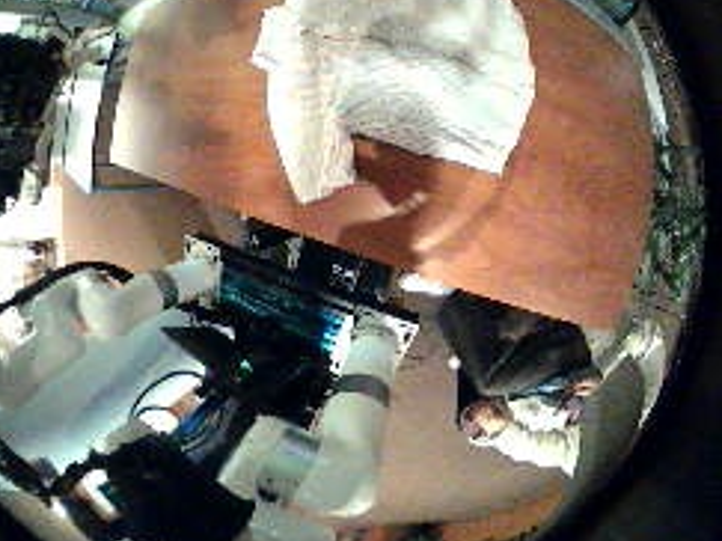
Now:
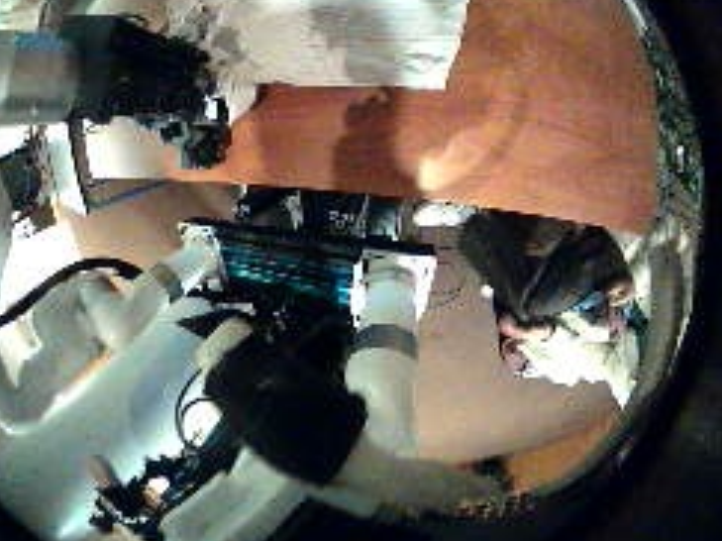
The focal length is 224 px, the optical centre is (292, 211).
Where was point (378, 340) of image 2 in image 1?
[357, 387]
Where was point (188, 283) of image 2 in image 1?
[182, 296]
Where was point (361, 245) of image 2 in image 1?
[355, 300]
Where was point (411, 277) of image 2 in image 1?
[393, 338]
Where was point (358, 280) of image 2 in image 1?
[346, 331]
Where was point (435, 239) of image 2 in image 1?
[415, 305]
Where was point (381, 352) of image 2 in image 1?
[360, 398]
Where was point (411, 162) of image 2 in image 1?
[418, 243]
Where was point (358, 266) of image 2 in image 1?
[349, 318]
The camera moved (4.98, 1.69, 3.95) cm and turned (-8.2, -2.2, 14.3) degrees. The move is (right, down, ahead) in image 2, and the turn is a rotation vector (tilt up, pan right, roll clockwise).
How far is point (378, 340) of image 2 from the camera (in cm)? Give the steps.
Same point in image 1: (357, 387)
Lens distortion: too large to triangulate
Depth ~ 25.2 cm
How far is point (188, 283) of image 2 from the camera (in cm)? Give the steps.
Same point in image 1: (182, 296)
Lens distortion: too large to triangulate
Depth ~ 46.5 cm
